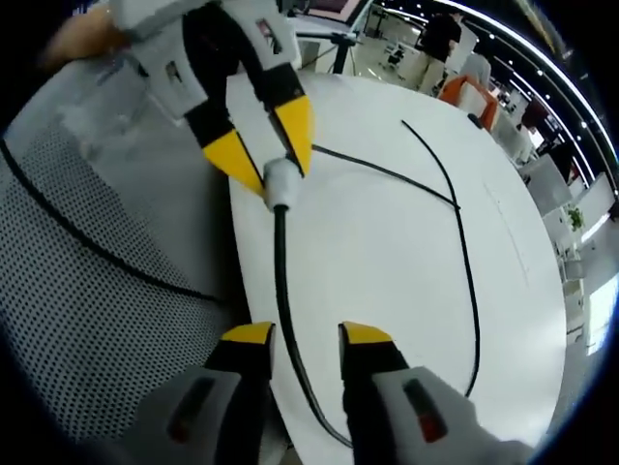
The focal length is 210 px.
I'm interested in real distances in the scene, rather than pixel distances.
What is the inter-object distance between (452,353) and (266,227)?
0.919 ft

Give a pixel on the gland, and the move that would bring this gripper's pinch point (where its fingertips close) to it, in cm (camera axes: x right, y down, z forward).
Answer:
(280, 182), offset (-2.0, -9.0, -1.7)

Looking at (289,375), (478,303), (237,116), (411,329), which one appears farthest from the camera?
(237,116)

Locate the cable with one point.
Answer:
(280,261)

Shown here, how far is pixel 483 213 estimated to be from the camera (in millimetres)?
308

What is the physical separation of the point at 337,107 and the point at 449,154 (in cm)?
28.5

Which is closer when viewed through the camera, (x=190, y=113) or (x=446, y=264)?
(x=190, y=113)

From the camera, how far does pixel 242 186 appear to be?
23.7 cm

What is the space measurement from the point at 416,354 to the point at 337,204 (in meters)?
0.203

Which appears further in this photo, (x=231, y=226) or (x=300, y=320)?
(x=231, y=226)

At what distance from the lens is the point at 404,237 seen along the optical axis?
24.3 centimetres

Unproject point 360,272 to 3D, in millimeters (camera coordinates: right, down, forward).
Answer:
(54, 40, 212)

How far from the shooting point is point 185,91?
0.069m

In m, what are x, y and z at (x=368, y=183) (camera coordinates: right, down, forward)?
(0.082, -0.072, 0.273)

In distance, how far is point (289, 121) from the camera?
3.88 inches

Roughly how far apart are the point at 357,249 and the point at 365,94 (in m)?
0.442

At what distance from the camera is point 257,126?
0.294 meters

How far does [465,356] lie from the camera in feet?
0.583

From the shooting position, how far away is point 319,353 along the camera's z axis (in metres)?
0.169
